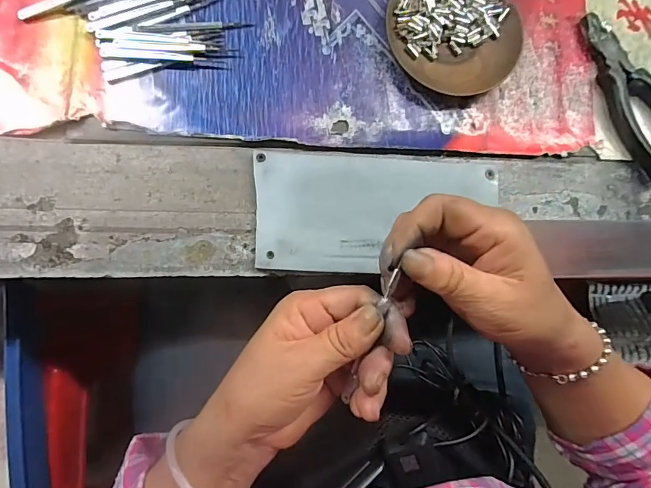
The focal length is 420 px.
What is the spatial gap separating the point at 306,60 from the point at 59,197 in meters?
0.223

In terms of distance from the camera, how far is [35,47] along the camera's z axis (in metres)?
0.323

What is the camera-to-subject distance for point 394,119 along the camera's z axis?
35.6 centimetres

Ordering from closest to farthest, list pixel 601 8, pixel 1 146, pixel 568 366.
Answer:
pixel 568 366
pixel 1 146
pixel 601 8

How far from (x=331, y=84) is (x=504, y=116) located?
0.499ft

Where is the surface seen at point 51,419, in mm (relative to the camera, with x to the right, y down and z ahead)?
(-299, 192, 447)

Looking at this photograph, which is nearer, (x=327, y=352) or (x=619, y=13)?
(x=327, y=352)

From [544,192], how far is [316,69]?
0.221m

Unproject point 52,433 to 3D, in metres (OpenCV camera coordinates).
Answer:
(-0.296, 0.206, 0.445)

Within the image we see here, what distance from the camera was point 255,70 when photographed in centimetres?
34.5

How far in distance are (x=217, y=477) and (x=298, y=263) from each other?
0.154 metres

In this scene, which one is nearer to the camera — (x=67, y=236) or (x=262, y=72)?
(x=67, y=236)

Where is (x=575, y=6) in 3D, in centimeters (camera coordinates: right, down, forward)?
(22.5, -21.5, 38.8)

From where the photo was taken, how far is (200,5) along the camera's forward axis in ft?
1.124

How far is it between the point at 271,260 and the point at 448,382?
199mm

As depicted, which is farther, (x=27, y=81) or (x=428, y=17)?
(x=428, y=17)

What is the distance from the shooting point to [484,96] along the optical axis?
36.8cm

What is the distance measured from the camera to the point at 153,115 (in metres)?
0.326

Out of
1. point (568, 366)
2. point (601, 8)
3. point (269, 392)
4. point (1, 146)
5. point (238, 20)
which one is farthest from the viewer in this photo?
point (601, 8)

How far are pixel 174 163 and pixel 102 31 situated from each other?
0.377 ft

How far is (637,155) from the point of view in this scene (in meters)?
0.378

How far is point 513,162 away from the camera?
1.203 ft

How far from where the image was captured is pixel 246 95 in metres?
0.341
